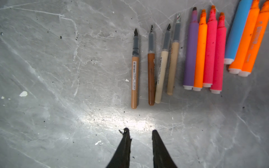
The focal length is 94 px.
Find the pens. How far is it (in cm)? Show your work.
Location: (200, 50)
Opposite edges: (197, 90), (205, 9)
Span in the image = sqrt((205 - 197)^2 + (90 - 9)^2) = 81 px
Real span ≈ 12.2 cm
Depth = focal length * real span / span in the image = 94 * 12.2 / 81 = 14.2 cm
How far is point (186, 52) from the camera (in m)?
0.154
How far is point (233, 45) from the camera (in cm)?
14.6
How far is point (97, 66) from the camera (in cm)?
15.9
